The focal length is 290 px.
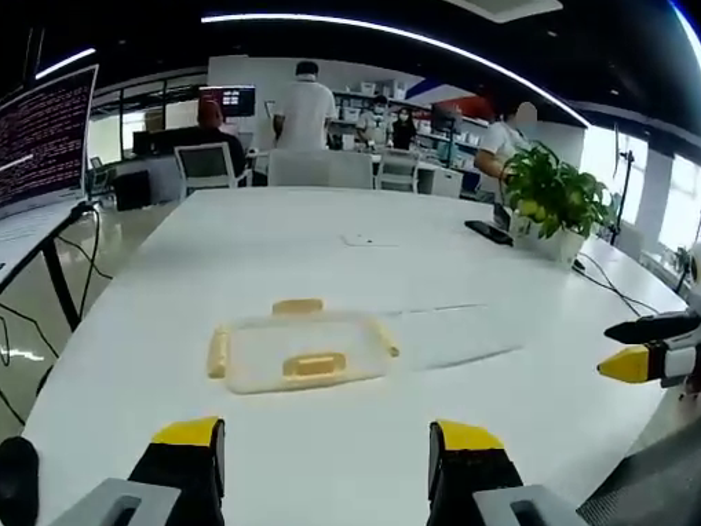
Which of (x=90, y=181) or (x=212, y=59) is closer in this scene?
(x=90, y=181)

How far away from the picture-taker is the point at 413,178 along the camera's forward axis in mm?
3219

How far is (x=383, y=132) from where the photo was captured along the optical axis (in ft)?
14.60

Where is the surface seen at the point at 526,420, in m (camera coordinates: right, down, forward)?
(0.192, 0.160, 0.235)

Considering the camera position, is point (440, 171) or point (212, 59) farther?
point (212, 59)

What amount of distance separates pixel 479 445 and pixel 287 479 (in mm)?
164

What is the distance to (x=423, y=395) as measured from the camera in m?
0.27

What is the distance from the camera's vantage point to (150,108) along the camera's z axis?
390.7 cm

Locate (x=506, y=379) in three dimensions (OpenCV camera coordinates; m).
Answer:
(0.189, 0.133, 0.292)

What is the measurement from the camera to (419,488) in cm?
17.3

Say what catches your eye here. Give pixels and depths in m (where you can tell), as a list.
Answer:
- potted green plant [554,196]: 0.654 m
- stand [61,278]
- flat clear plastic sheet [451,335]
- clear plastic food container [302,351]
- dark phone-like slab [488,232]: 0.819 m

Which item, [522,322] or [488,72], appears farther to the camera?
[488,72]

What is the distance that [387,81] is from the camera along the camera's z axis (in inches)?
202.29

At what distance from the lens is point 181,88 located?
4107 millimetres

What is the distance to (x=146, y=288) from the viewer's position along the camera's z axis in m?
0.37

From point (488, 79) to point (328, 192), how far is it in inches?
231.40

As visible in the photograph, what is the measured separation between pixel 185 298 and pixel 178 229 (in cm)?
33.5

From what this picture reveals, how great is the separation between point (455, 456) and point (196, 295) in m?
0.40
